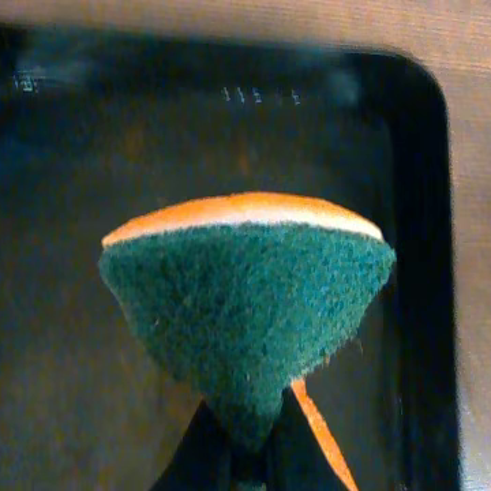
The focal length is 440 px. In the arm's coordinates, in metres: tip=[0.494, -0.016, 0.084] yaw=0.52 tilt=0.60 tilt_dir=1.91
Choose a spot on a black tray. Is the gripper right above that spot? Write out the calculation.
Black tray: pixel (68, 128)
Going straight down, the gripper lands at: (250, 403)
Error right in the picture ~ -0.067 m
Error up in the picture ~ 0.091 m
Picture right, in the arm's axes = (cos(yaw), sin(yaw)) = (cos(0.52), sin(0.52)) = (0.868, 0.497)
Picture up, in the arm's axes = (-sin(yaw), cos(yaw)) = (-0.497, 0.868)
Move = error right * picture right + error up * picture up = -0.067 * (0.868, 0.497) + 0.091 * (-0.497, 0.868) = (-0.103, 0.046) m
Target = tip + move = (0.494, -0.016) + (-0.103, 0.046) = (0.391, 0.030) m
Distance to move = sqrt((-0.103)**2 + 0.046**2) = 0.113 m
Lined up (within 0.02 m)? 0.113 >= 0.02, so no
